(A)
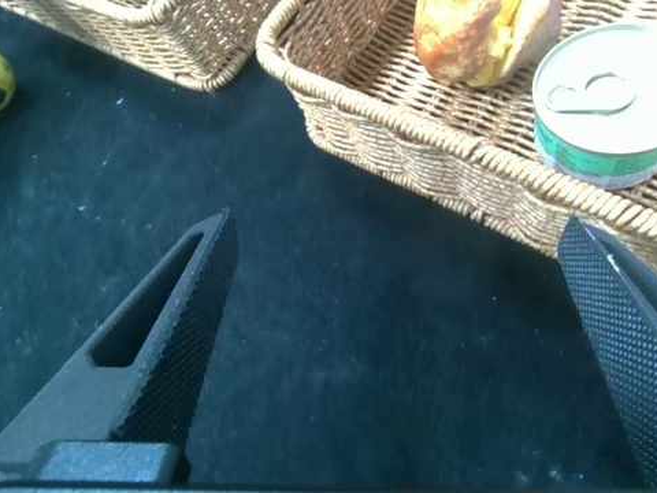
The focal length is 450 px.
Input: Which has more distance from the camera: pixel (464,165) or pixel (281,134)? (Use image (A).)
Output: pixel (281,134)
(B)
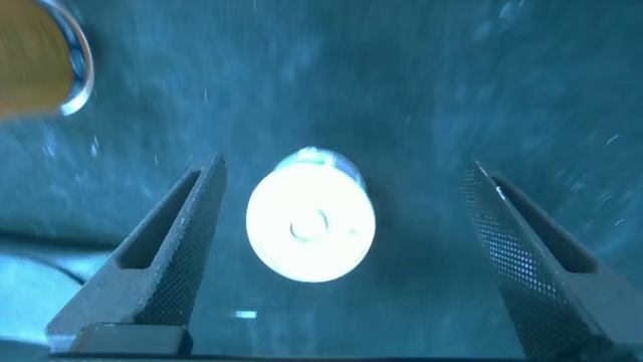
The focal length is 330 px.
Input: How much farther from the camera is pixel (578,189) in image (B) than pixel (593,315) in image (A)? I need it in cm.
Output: 8.0cm
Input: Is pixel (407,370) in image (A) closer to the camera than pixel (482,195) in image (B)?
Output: no
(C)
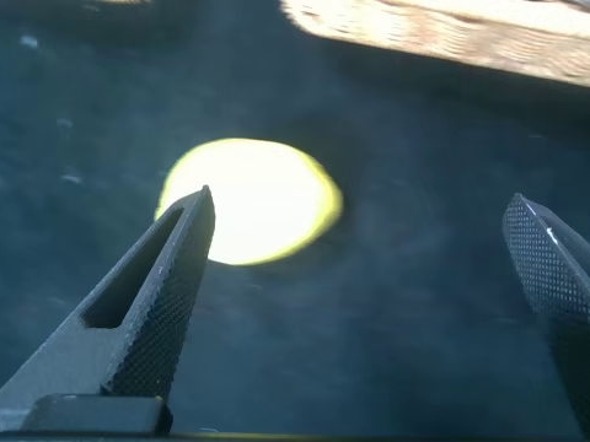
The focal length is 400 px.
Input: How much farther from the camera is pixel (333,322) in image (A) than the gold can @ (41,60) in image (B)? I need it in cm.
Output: 7.7cm
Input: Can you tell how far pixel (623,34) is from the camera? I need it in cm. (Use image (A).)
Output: 18.0cm
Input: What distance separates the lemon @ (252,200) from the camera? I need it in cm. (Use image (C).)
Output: 19.3cm
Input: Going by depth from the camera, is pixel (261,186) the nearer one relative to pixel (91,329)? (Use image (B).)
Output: no
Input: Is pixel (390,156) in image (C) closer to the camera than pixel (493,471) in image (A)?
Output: no
